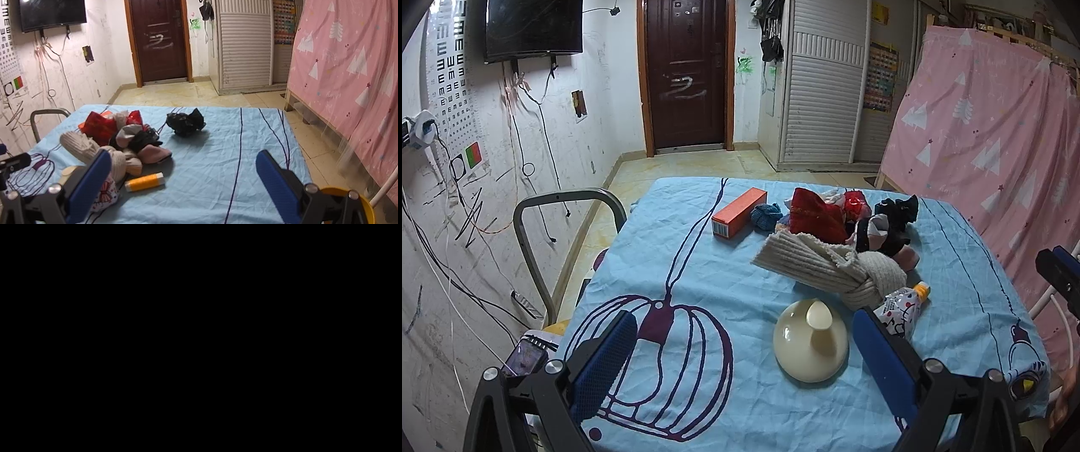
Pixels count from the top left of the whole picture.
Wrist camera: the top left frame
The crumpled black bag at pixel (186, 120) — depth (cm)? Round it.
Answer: Looks like 32 centimeters.
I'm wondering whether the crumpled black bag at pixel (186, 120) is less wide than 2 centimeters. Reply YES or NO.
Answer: NO.
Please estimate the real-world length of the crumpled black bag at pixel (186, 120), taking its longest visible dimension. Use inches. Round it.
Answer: Roughly 3 inches.
